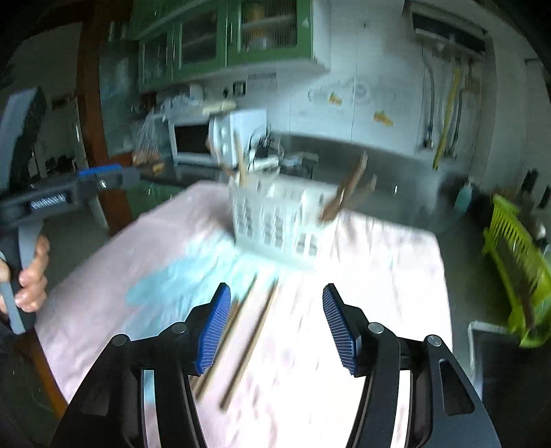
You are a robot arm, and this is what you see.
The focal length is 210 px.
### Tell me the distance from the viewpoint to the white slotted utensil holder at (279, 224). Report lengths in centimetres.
34.5 cm

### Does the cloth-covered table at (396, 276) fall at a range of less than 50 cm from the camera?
yes

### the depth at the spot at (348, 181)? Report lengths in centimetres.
23.5 cm

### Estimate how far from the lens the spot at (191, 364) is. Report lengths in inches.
2.4 in

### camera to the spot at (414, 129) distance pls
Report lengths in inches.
29.3 in

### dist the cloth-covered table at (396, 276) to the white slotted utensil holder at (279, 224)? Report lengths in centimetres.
25.6 cm

